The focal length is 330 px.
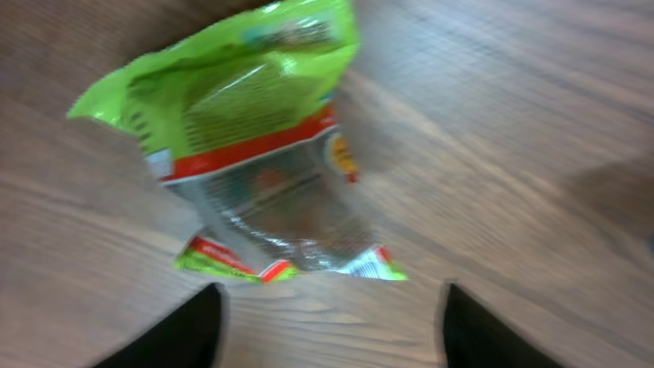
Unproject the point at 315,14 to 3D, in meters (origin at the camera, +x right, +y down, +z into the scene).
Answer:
(-0.005, -0.065, 0.127)

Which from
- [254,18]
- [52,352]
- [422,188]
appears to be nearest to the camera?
[254,18]

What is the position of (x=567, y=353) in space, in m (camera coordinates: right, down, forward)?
(0.207, 0.146, 0.284)

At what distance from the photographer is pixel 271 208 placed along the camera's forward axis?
15.0 centimetres

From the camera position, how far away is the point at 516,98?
0.188 meters

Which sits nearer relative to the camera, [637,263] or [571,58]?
[571,58]

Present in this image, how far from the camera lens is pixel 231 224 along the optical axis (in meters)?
0.144

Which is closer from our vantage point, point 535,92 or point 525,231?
point 535,92

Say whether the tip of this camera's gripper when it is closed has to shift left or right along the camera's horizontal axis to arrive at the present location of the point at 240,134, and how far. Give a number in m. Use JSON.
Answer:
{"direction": "left", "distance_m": 0.037}

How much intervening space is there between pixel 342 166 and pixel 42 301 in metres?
0.275

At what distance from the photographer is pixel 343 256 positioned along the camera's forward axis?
0.168 metres

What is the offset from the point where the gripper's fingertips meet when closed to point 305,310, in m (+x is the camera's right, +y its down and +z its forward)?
(-0.018, 0.066, 0.170)

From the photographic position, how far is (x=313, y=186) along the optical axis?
166 mm

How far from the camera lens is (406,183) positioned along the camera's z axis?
213 mm

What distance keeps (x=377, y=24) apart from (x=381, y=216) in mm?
118

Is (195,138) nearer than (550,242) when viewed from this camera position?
Yes

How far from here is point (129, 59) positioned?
0.596 ft

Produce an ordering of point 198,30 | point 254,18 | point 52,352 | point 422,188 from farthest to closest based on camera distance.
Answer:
point 52,352 > point 422,188 > point 198,30 > point 254,18

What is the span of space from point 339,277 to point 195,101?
0.545ft

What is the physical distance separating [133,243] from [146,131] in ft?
0.432

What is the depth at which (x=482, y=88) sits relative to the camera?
18.6 centimetres

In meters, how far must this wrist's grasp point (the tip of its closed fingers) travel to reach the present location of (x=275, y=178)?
0.072

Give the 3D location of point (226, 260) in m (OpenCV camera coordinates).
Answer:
(-0.060, 0.044, 0.196)

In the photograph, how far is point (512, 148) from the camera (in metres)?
0.201

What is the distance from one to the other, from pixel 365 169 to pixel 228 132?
9.6cm

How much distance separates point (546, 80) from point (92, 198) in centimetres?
29.1

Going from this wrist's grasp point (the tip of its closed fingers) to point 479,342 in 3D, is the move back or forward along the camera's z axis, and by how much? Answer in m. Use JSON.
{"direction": "back", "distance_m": 0.028}
